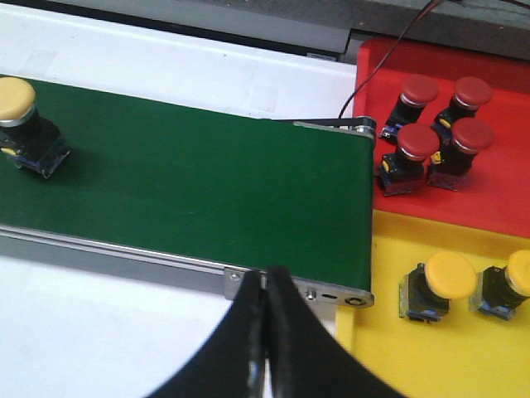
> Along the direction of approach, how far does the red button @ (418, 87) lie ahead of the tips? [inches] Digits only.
12.6
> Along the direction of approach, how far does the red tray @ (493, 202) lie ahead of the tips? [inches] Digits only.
11.8
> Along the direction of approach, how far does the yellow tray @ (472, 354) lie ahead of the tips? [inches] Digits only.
7.0
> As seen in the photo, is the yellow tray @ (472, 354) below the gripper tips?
yes
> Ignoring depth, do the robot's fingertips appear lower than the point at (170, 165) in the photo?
yes
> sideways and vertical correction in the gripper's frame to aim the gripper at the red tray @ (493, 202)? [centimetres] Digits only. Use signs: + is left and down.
[-23.6, 9.2]
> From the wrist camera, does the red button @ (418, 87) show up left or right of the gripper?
right
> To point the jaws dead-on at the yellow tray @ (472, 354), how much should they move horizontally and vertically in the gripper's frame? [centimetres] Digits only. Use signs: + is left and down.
[-17.1, 17.9]
